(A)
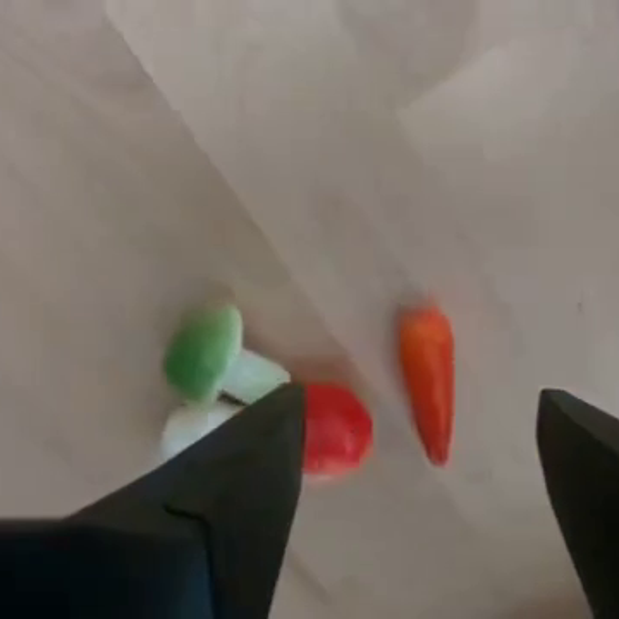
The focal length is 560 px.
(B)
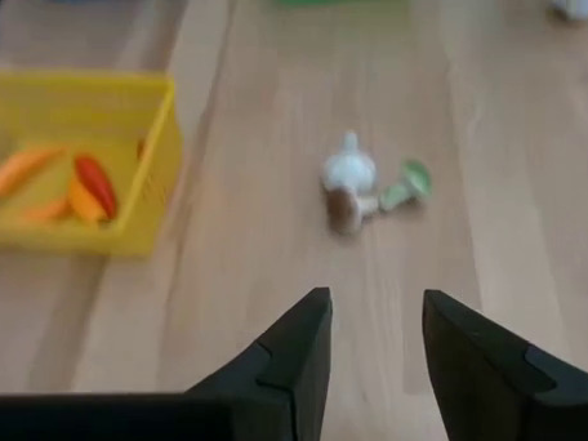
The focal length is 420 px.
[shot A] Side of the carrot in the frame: right.
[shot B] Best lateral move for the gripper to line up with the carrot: left.
